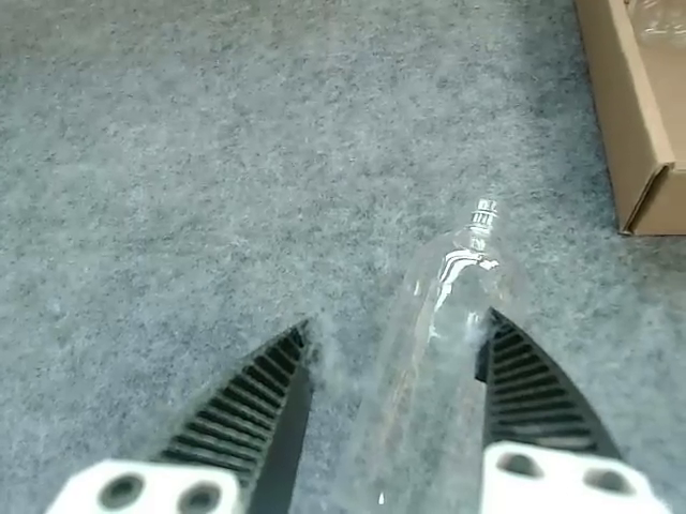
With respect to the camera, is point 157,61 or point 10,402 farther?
point 157,61

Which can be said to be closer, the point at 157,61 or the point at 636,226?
the point at 636,226

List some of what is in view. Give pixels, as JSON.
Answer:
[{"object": "clear bottle", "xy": [445, 311]}]

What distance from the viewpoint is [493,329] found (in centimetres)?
12.5

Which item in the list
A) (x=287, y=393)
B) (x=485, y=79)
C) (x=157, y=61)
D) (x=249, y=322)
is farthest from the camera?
(x=157, y=61)

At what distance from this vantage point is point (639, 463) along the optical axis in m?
0.15

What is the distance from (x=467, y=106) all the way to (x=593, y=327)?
117mm

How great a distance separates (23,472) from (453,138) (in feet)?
0.74

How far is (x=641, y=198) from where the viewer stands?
16.5cm

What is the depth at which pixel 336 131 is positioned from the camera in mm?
240

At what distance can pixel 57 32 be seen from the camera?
1.117ft

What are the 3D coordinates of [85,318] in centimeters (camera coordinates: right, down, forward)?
(-11.4, 2.8, 21.5)

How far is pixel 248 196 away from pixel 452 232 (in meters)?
0.10

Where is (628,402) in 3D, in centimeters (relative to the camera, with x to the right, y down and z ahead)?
(9.3, 4.7, 15.7)

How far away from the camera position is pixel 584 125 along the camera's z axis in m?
0.21

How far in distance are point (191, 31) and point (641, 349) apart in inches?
11.71

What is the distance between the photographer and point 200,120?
264 millimetres

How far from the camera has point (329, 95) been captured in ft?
0.83
